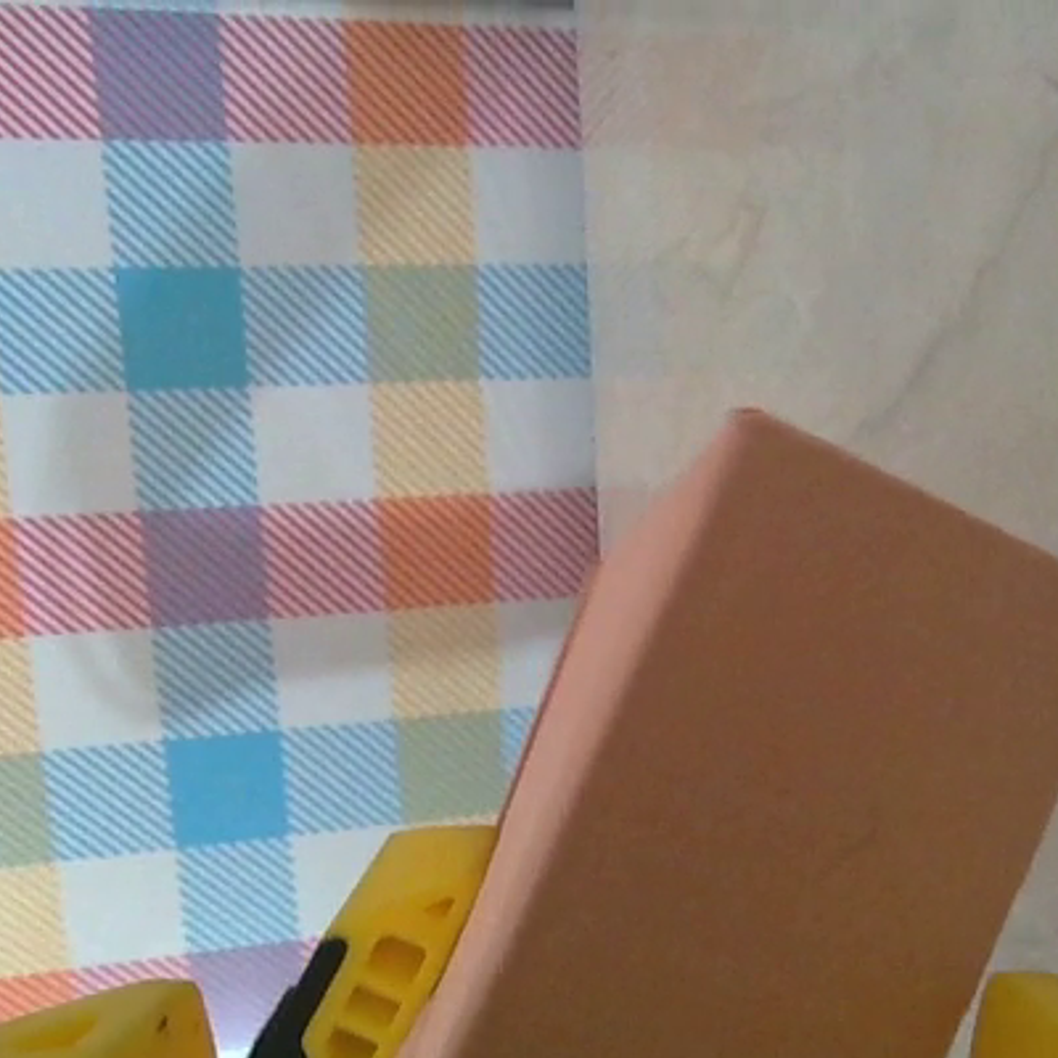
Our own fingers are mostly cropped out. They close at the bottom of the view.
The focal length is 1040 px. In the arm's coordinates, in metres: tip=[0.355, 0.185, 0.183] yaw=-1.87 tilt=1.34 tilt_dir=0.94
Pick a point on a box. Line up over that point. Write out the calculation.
Box: at (771, 876)
Going straight down, the gripper lands at: (588, 1030)
Offset right in the picture ≈ 0.005 m
Offset up in the picture ≈ 0.014 m
Picture right, in the arm's axes = (cos(yaw), sin(yaw)) = (cos(-1.87), sin(-1.87)) = (-0.295, -0.956)
Picture up, in the arm's axes = (-sin(yaw), cos(yaw)) = (0.956, -0.295)
Move = offset right × picture right + offset up × picture up = 0.005 × (-0.295, -0.956) + 0.014 × (0.956, -0.295) = (0.012, -0.009) m
Target = tip + move = (0.355, 0.185) + (0.012, -0.009) = (0.367, 0.176) m
Length of the move = √(0.012² + (-0.009)²) = 0.015 m
Lined up before the move (within 0.02 m)? 0.015 < 0.02, so yes
